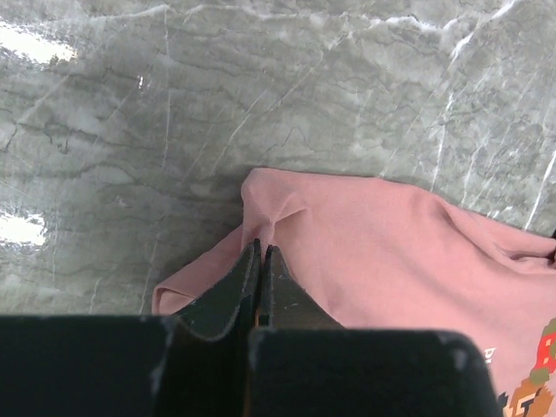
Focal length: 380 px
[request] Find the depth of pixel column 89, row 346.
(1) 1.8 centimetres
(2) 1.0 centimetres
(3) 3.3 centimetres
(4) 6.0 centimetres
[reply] 3
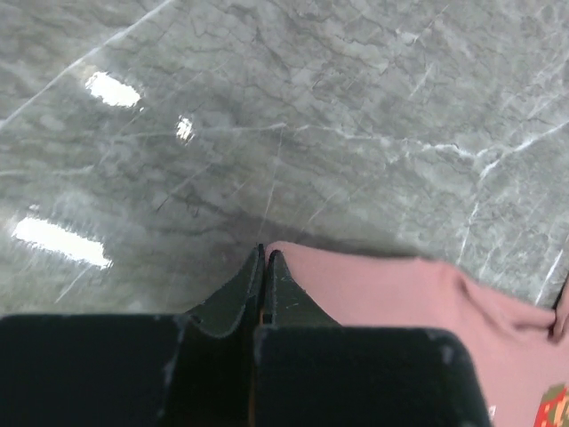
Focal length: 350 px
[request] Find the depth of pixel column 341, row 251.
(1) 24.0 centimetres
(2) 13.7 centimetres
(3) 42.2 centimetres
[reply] 1
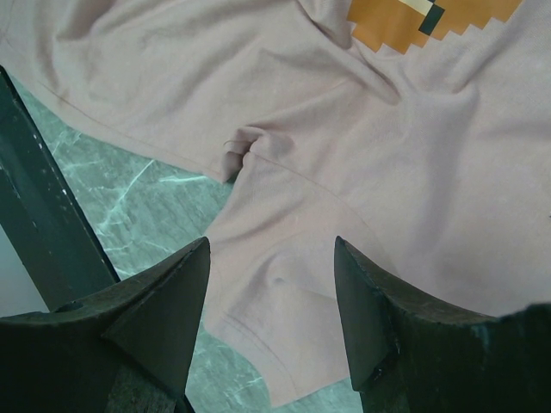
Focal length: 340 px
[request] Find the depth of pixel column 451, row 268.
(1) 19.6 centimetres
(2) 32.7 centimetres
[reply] 1
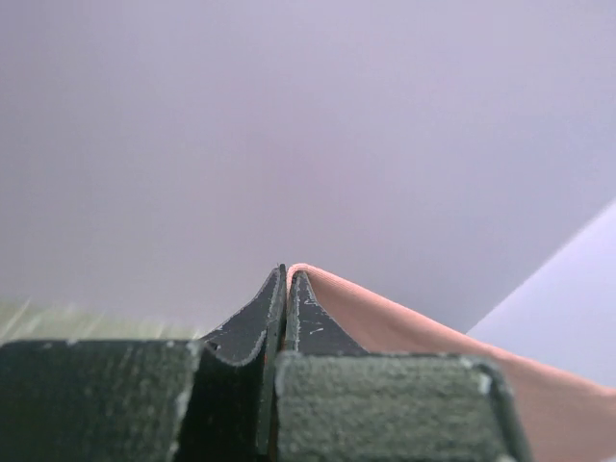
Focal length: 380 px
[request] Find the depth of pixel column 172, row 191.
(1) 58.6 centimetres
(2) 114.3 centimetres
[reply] 1
